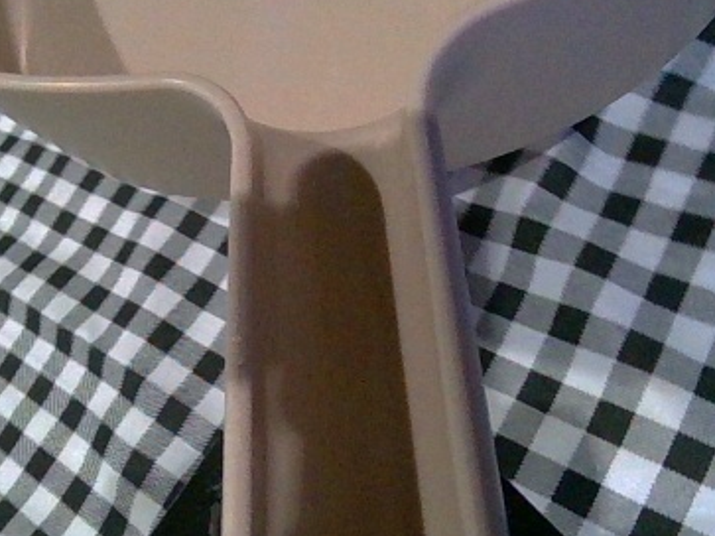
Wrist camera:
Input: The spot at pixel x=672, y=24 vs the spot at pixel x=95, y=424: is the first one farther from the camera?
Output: no
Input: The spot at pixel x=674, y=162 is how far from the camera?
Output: ~0.249 m
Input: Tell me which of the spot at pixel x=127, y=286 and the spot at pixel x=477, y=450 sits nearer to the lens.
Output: the spot at pixel x=477, y=450
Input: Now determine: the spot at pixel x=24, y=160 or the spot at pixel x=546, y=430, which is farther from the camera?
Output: the spot at pixel x=24, y=160
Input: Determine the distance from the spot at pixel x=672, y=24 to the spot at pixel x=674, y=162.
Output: ~0.129 m
